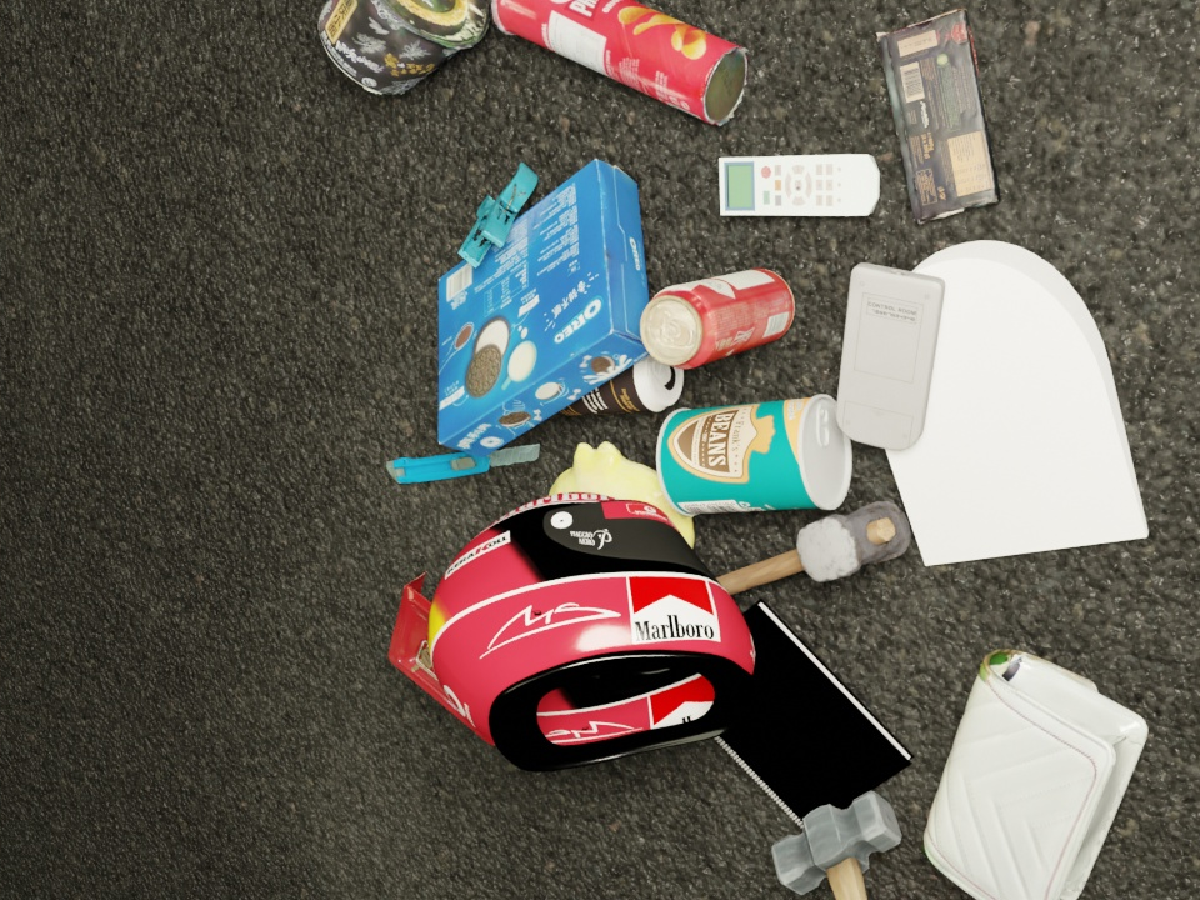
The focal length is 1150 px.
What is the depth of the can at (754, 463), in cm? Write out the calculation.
Edges: (656, 460), (852, 451)
Real size parallel to the image plane: about 17.4 cm
Size in pixels = sqrt((852 - 656)^2 + (460 - 451)^2) = 196 px
Distance from the camera = focal length * real size / size in pixels = 1150 * 17.4 / 196 = 102.1 cm
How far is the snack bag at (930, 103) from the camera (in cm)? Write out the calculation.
Edges: (921, 21), (959, 213)
Real size parallel to the image plane: about 15.6 cm
Size in pixels = sqrt((959 - 921)^2 + (213 - 21)^2) = 196 px
Distance from the camera = focal length * real size / size in pixels = 1150 * 15.6 / 196 = 91.5 cm
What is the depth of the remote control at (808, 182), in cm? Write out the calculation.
Edges: (718, 184), (880, 184)
Real size parallel to the image plane: about 13.8 cm
Size in pixels = 880 - 718 = 162 px
Distance from the camera = focal length * real size / size in pixels = 1150 * 13.8 / 162 = 98.0 cm
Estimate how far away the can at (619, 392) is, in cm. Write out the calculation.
Edges: (569, 405), (676, 401)
Real size parallel to the image plane: about 10.2 cm
Size in pixels = sqrt((676 - 569)^2 + (405 - 401)^2) = 107 px
Distance from the camera = focal length * real size / size in pixels = 1150 * 10.2 / 107 = 109.6 cm
